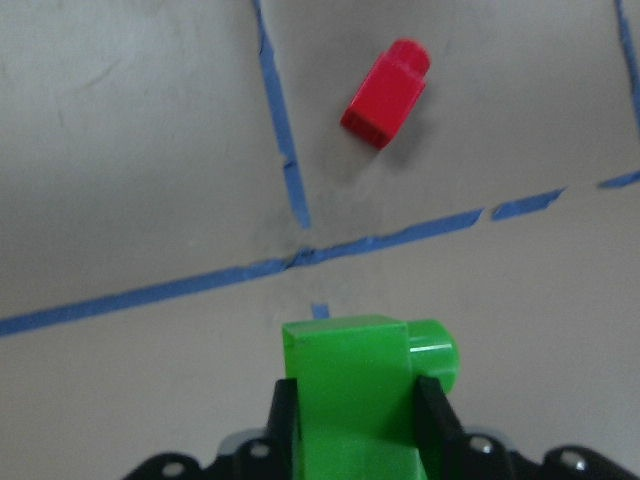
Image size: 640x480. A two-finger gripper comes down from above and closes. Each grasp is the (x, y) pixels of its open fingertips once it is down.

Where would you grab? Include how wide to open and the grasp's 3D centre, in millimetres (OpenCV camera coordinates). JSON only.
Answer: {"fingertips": [[349, 71], [422, 119]], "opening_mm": 53, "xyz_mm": [39, -88, 284]}

